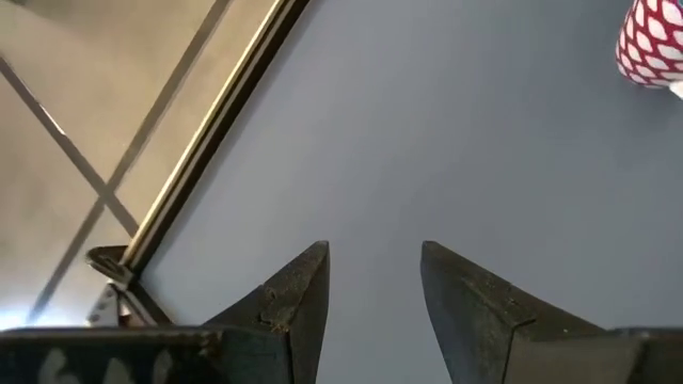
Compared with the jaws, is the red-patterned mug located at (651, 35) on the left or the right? Right.
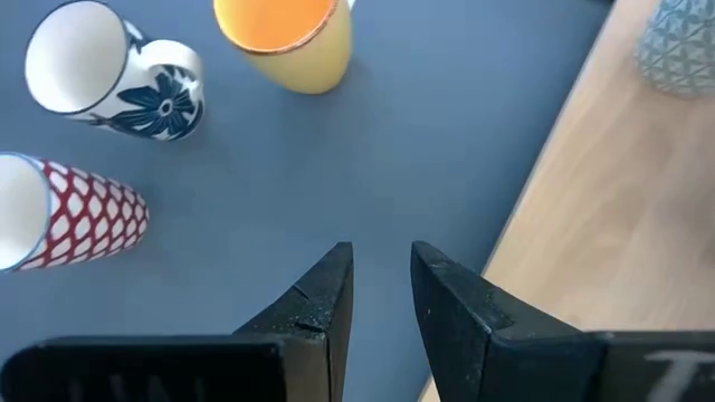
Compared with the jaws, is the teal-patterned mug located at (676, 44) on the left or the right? Right.
